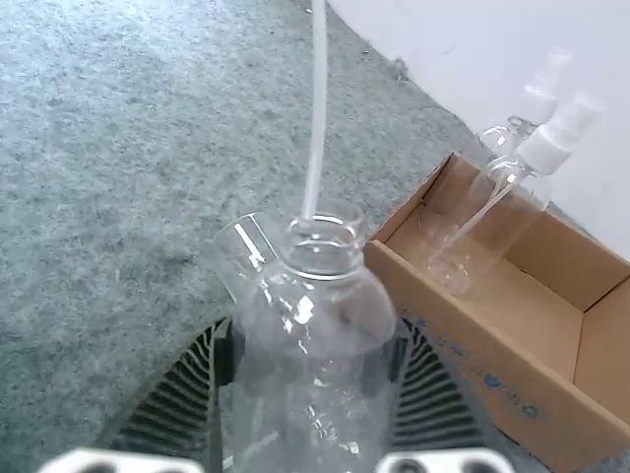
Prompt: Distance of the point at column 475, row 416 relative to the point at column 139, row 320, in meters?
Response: About 0.173m.

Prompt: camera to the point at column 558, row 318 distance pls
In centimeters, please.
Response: About 29.3cm.

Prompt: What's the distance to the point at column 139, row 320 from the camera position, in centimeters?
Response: About 21.5cm.

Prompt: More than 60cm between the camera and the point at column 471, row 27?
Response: No.

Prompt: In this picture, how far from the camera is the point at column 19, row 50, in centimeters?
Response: About 31.6cm.

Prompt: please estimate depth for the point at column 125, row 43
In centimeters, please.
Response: About 34.6cm.

